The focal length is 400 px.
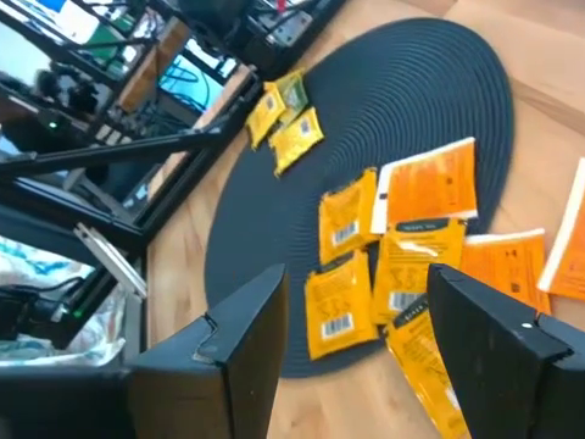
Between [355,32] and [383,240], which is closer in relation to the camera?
[383,240]

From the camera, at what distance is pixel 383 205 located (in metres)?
0.313

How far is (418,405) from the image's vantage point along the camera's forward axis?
23.5 cm

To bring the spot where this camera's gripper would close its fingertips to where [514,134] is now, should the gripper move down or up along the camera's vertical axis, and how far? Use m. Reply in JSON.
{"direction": "up", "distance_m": 0.076}

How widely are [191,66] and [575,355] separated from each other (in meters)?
2.263

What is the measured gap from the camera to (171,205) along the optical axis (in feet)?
2.136

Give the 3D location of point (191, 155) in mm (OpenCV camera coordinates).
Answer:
(-159, -102, 650)

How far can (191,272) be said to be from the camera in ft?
1.729

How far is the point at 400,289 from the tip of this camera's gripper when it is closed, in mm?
167

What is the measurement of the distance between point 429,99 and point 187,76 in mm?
1961

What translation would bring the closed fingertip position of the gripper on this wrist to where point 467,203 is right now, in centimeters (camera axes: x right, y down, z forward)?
(9.8, -2.9, 15.2)

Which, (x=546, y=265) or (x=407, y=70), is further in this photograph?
(x=407, y=70)

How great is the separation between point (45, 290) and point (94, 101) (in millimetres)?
1153

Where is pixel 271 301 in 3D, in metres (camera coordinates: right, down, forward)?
(-0.004, 0.017, 0.083)

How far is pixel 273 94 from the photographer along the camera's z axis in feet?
1.738

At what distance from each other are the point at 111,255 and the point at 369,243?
0.447 metres

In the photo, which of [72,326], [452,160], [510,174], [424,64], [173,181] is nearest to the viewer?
[510,174]

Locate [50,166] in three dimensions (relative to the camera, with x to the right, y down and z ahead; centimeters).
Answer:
(-32.4, -7.2, 56.1)

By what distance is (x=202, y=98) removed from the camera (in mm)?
2058

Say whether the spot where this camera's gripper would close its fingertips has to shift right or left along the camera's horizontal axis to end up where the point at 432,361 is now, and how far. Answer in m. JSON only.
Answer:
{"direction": "right", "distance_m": 0.062}

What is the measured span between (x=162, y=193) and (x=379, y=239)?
46.9 centimetres

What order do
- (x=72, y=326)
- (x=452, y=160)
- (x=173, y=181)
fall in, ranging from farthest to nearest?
(x=72, y=326)
(x=173, y=181)
(x=452, y=160)

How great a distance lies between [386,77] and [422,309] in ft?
0.814

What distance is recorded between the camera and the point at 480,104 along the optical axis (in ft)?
0.948

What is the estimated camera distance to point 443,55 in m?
0.342

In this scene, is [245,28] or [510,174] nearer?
[510,174]

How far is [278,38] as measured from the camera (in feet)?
1.815
